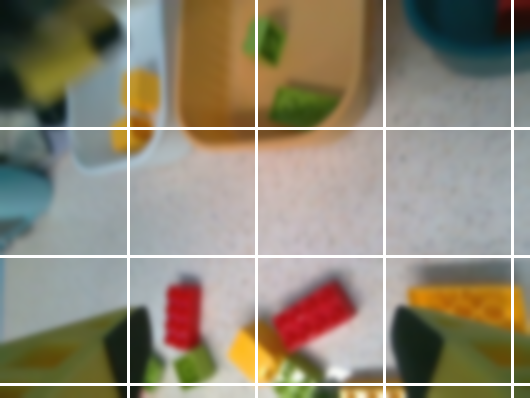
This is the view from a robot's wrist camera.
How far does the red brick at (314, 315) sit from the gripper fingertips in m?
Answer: About 0.176 m
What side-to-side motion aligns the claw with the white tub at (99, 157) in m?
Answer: Left 0.198 m
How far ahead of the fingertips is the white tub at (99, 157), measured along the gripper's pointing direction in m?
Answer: About 0.292 m
